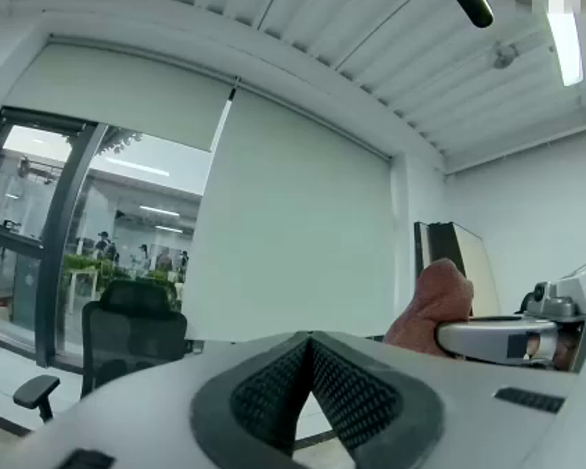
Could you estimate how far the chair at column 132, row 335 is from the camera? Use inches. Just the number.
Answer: 33.3
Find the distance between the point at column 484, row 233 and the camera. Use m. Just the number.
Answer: 1.970
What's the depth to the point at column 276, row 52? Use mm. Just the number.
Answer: 1341
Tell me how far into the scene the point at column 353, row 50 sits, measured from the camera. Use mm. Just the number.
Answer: 1343
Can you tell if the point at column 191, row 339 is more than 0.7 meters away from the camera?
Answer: yes
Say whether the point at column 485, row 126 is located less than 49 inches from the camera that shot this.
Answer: no
